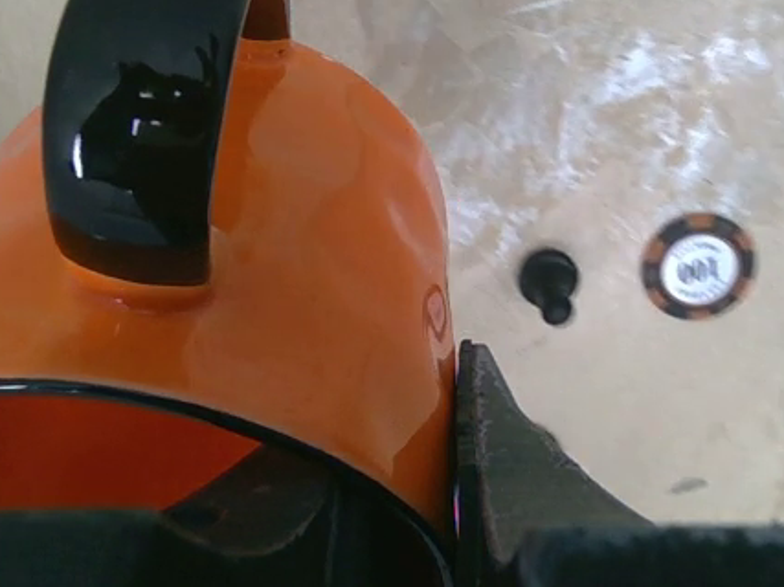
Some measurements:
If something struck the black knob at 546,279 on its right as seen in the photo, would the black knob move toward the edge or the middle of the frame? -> the middle
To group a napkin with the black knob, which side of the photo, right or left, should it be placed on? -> right
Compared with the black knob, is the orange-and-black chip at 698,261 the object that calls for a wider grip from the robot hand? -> yes
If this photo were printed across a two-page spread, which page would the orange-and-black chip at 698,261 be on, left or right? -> right
